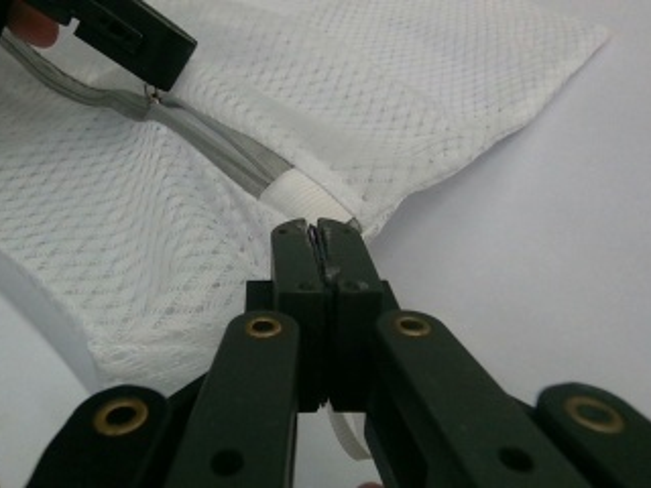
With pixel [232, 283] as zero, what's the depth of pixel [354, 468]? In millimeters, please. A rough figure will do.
-31
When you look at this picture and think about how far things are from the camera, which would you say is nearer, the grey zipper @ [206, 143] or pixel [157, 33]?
pixel [157, 33]
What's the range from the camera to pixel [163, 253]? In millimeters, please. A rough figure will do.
160
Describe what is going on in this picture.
A white mesh item with a grey zipper lies on a pale surface. A black gripper with brass-coloured rings at its joints is closed near one end of the zipper, while another black tool is at the zipper further along. Part of a finger shows in the top left corner.
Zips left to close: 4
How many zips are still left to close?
There are 4 zips left to close.
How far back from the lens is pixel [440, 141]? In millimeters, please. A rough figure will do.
213
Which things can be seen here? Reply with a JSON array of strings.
["white mesh fabric", "grey zipper", "black gripper", "black tool at the zipper", "fingertip", "pale surface"]
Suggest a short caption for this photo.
Black gripper at a mesh bag's zipper
